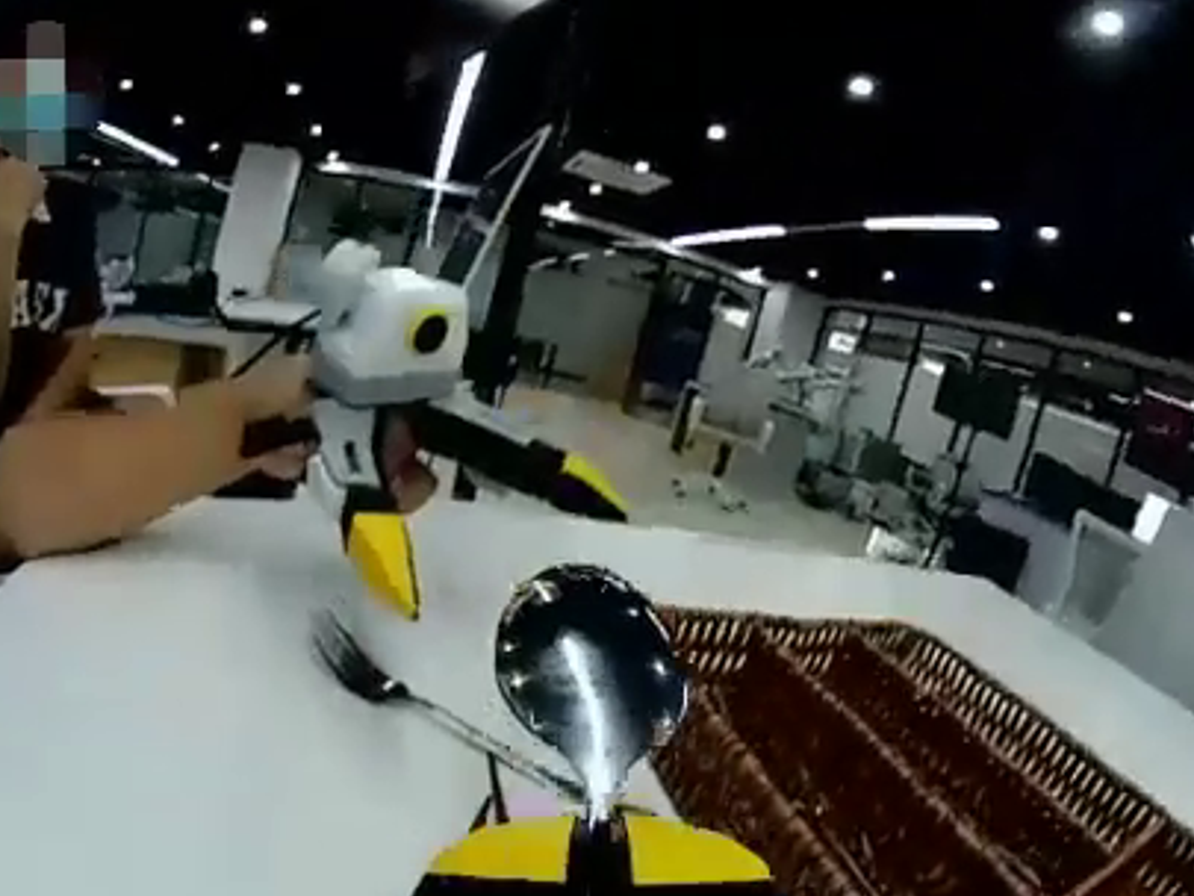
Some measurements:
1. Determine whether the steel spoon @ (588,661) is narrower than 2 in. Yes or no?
yes
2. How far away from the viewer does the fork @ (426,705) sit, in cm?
28.8
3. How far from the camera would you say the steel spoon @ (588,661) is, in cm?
13.6
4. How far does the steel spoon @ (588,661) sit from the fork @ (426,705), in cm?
18.1
